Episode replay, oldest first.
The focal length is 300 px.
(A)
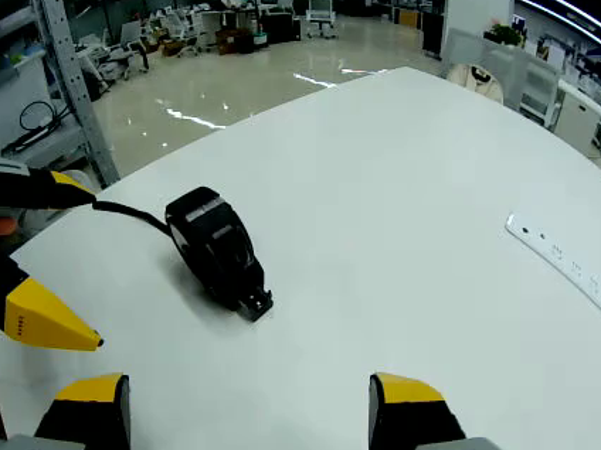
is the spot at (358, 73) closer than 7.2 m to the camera Yes.
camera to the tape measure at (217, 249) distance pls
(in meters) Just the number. 0.21
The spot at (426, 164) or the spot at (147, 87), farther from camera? spot at (147, 87)
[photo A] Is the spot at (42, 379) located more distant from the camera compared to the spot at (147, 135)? No.
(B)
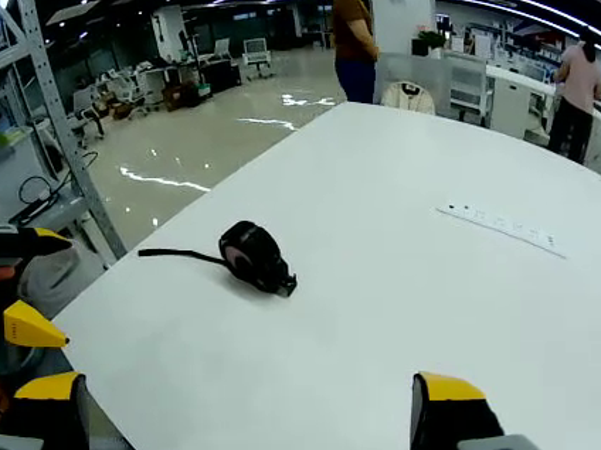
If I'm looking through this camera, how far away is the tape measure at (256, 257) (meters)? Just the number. 0.37
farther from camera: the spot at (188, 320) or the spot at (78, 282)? spot at (78, 282)
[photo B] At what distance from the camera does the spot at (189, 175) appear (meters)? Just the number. 2.44
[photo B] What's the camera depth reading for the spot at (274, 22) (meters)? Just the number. 5.51
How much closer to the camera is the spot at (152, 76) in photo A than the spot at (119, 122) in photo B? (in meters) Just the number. 0.80
